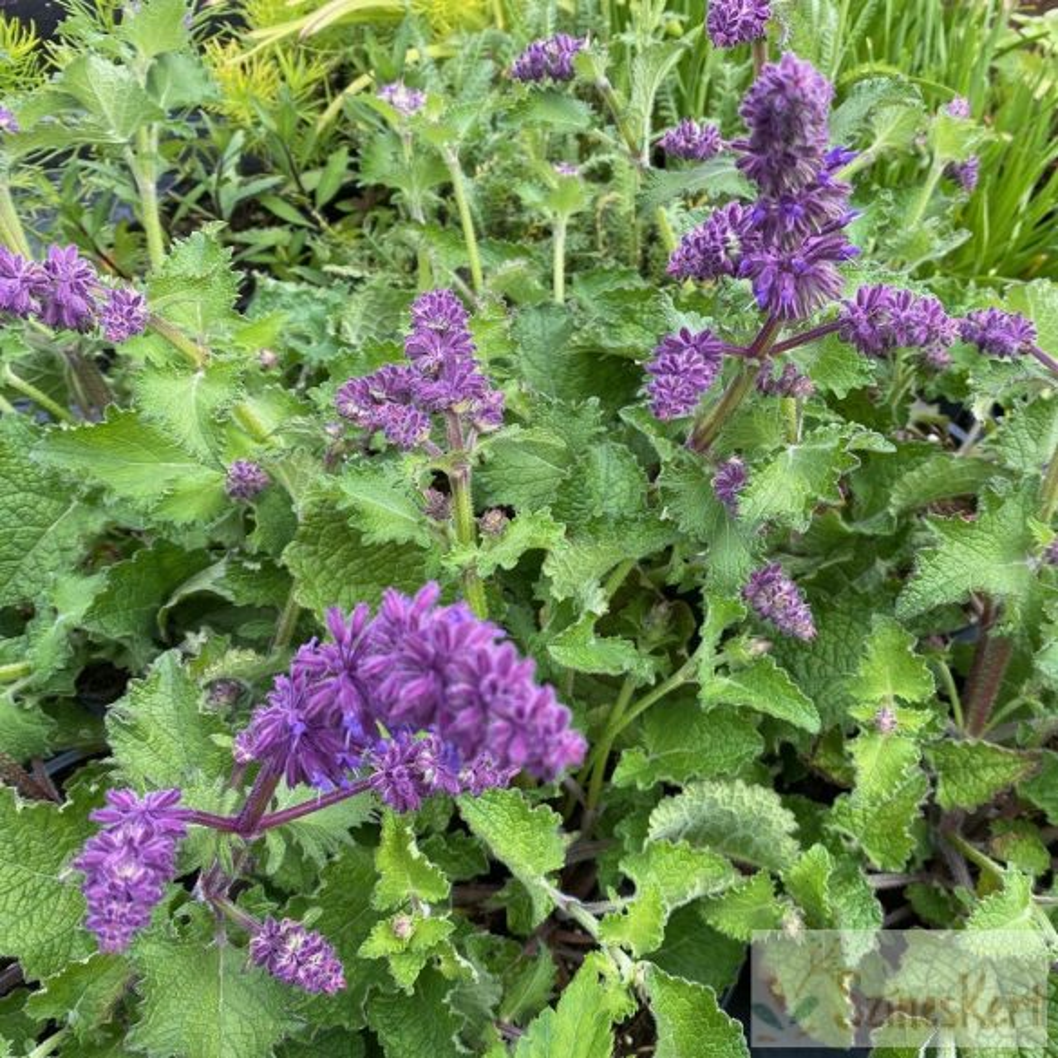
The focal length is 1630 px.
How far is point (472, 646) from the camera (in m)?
0.34
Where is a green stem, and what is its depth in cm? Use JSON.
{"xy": [465, 219], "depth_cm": 68.3}
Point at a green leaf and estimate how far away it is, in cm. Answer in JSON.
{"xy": [138, 465], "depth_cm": 56.3}
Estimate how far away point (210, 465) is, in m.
0.57
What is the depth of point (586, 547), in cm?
54.0
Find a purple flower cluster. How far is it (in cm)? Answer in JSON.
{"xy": [413, 700], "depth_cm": 34.4}
